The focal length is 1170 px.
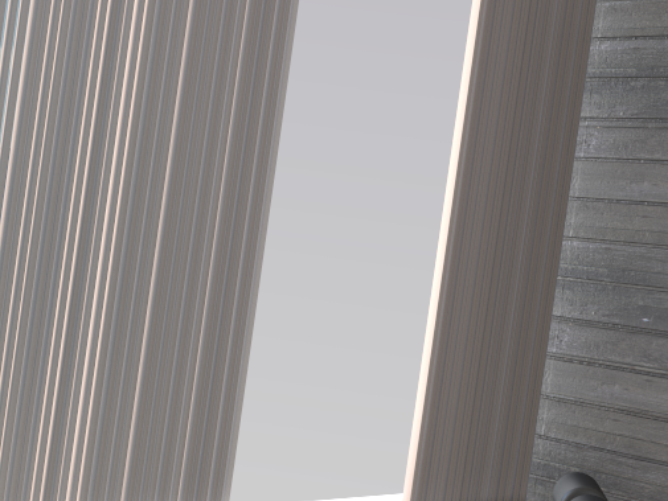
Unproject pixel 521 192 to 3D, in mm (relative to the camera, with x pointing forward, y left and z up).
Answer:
(4432, -697, 215)

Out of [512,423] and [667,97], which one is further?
[512,423]

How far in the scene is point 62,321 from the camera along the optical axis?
280cm

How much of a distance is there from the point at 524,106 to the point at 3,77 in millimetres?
2295

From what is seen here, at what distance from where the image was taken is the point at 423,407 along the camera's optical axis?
13.3 ft

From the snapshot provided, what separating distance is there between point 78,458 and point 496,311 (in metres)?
1.96

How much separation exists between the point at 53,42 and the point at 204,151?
58 cm

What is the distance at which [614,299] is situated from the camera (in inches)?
143

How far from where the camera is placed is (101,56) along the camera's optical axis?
114 inches

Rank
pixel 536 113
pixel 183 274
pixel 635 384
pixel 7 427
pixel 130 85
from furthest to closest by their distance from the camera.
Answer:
pixel 536 113 > pixel 635 384 > pixel 183 274 > pixel 130 85 > pixel 7 427

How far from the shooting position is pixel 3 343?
2.67 metres

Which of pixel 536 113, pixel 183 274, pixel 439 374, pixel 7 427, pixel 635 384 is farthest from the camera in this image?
pixel 536 113

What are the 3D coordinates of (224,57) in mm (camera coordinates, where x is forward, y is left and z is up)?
(3147, 295, 517)

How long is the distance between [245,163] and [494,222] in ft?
4.39

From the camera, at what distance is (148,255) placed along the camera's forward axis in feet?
9.86

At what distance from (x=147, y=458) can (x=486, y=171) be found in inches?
69.4

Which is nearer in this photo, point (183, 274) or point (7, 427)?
point (7, 427)

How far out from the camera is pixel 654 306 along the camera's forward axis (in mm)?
3546

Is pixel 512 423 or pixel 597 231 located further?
pixel 512 423

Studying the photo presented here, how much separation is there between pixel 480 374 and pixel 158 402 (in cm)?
161

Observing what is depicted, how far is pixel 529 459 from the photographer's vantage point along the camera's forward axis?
4677mm

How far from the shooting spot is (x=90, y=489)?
9.66ft

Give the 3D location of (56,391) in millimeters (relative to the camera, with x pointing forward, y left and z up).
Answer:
(2851, 686, -349)
